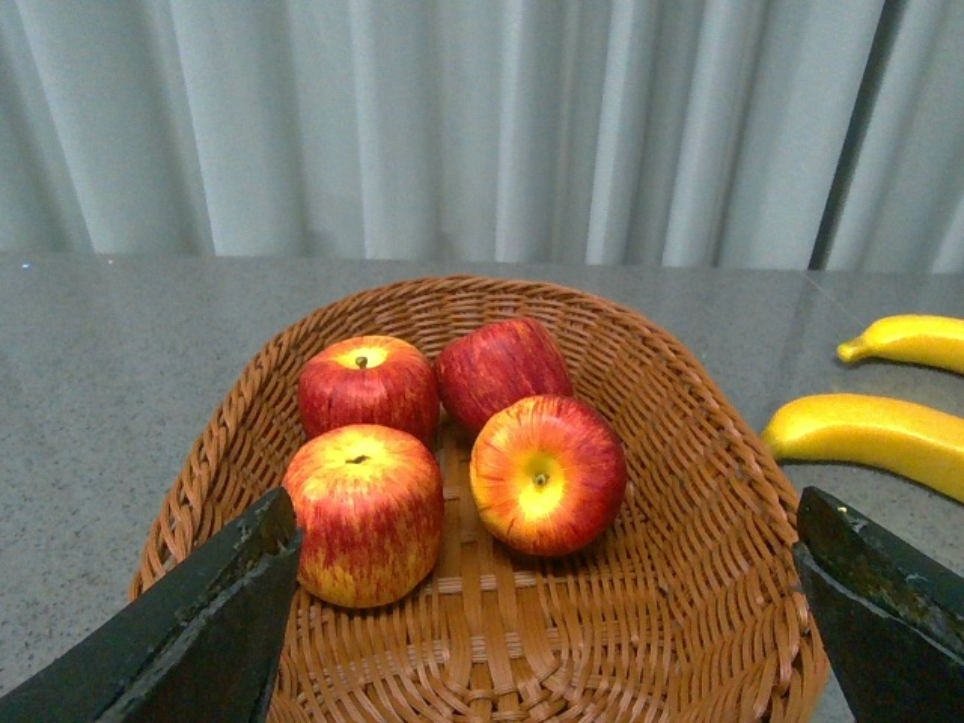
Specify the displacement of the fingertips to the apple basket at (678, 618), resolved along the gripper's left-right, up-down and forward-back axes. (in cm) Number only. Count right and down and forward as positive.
(+7.2, +14.0, +8.4)
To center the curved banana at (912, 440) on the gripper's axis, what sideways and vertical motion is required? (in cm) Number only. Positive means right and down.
(+23.1, +13.0)
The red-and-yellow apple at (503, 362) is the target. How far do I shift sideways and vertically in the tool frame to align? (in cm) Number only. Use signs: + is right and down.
(+0.2, +7.7)
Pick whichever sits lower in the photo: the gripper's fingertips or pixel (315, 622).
pixel (315, 622)
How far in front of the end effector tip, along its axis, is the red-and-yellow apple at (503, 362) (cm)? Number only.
18.4
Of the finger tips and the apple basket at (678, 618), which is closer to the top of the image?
the finger tips
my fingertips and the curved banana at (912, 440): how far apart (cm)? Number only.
32.6
